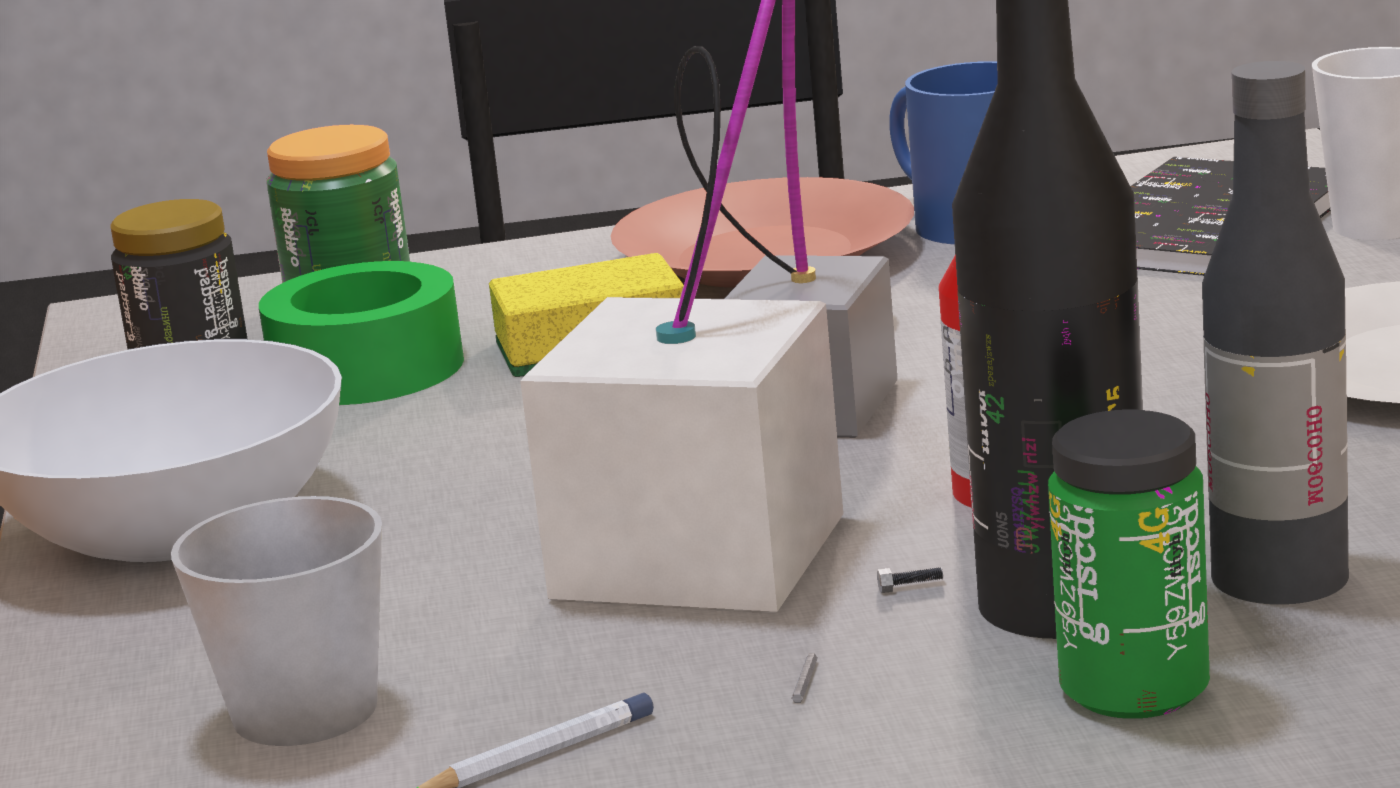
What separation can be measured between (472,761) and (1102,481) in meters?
0.28

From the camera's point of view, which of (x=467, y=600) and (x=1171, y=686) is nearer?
(x=1171, y=686)

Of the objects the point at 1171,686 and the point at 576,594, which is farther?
the point at 576,594

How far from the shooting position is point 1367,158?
160.8 cm

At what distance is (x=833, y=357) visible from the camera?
1396 mm

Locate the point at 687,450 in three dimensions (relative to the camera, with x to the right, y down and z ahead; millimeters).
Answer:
(-6, 25, 1203)

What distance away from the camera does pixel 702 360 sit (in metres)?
1.21

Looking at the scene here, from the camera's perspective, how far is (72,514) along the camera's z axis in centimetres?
129.1

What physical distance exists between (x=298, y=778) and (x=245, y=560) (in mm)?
113

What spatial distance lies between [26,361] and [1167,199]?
10.569 feet

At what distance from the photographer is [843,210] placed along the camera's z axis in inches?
68.90

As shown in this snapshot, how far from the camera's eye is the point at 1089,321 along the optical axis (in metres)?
1.12

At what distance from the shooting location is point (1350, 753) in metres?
1.05

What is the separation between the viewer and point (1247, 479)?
1.17 m

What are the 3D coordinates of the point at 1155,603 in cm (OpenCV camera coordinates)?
(18.0, 8.3, 107.3)

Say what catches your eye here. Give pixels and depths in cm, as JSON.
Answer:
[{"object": "jar", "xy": [176, 274], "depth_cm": 151.8}, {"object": "bowl", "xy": [160, 430], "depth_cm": 144.3}]

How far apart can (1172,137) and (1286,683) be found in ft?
13.51

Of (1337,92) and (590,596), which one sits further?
(1337,92)
